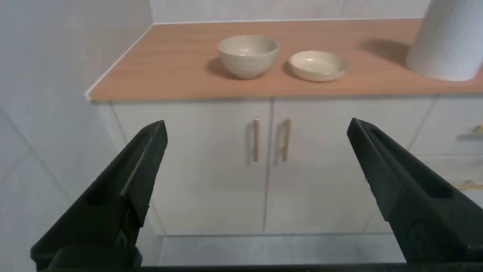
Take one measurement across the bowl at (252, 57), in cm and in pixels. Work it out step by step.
Real size ≈ 11.9 cm
Endpoints: (220, 57), (275, 57)
Size in pixels = 275 - 220 = 55 px
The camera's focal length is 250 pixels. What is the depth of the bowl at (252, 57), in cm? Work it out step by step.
Distance = focal length · real size / size in pixels = 250 · 11.9 / 55 = 54.1 cm
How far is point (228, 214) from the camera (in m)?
0.883
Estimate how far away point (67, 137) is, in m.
0.468
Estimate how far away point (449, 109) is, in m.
0.583
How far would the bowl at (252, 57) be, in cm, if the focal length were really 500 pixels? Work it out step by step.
Distance = focal length · real size / size in pixels = 500 · 11.9 / 55 = 108.2 cm
